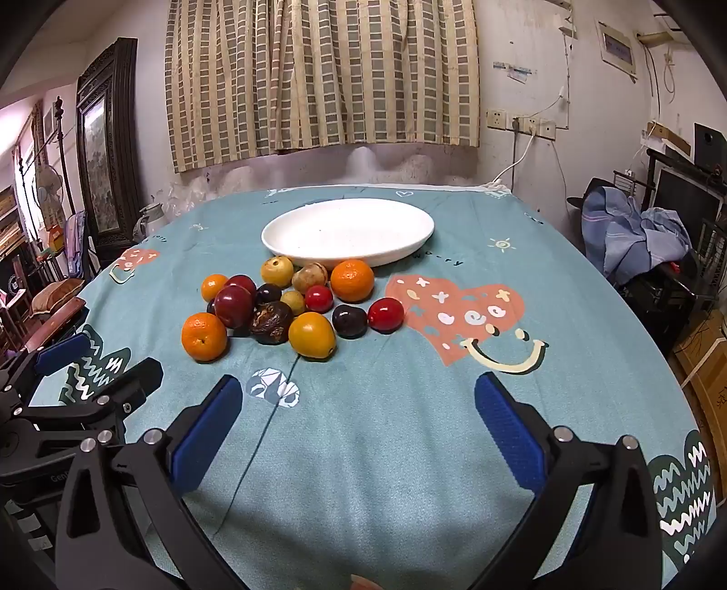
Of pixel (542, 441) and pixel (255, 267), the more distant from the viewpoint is pixel (255, 267).
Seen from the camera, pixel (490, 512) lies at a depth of 4.2 inches.
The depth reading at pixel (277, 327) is 9.4 inches.
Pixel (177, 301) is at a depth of 12.3 inches.
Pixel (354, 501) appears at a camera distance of 4.9 inches.
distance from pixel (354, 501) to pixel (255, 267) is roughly 12.8 inches
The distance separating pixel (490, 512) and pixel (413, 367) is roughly 5.0 inches.
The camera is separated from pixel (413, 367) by 8.4 inches.
